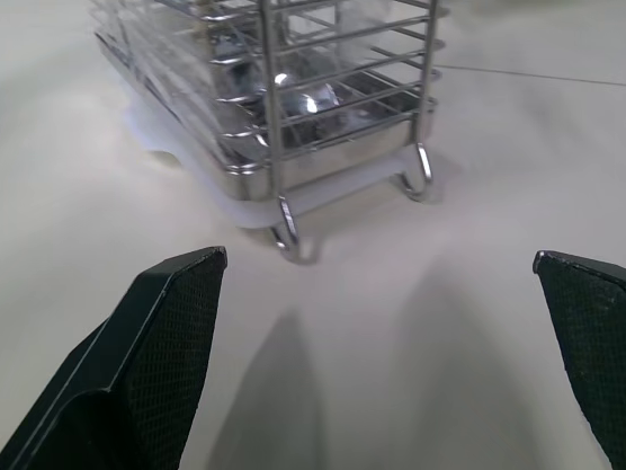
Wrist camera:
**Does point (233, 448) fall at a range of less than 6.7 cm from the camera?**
No.

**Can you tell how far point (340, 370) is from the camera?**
About 11.2 cm.

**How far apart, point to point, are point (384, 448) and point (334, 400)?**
About 1.5 cm.

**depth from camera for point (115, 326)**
About 6.5 cm.

